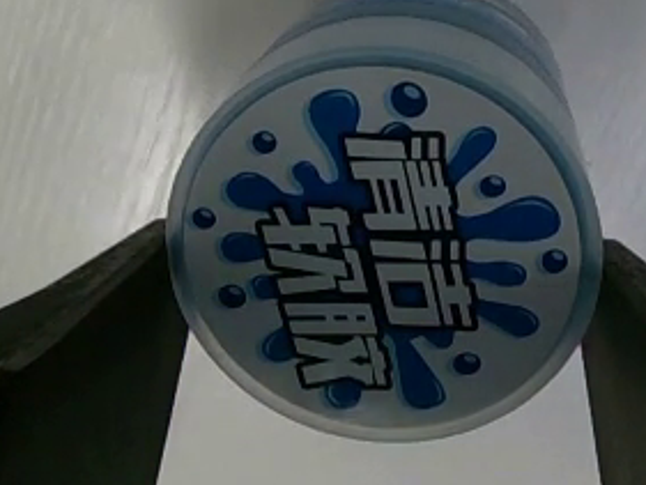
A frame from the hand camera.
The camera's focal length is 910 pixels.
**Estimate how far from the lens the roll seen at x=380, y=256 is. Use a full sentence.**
Seen from the camera, the roll seen at x=380, y=256 lies at a depth of 5.1 inches.

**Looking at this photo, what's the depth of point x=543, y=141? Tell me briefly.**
Looking through the camera, point x=543, y=141 is about 4.6 inches away.

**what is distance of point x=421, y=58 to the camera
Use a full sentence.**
In this image, the depth of point x=421, y=58 is roughly 4.5 inches.

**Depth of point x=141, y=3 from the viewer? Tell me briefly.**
The photo places point x=141, y=3 at a depth of 8.6 inches.

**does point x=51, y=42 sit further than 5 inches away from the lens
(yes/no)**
Yes

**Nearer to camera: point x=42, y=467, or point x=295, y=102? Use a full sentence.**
In the comparison between point x=42, y=467 and point x=295, y=102, the closer to the camera is point x=42, y=467.

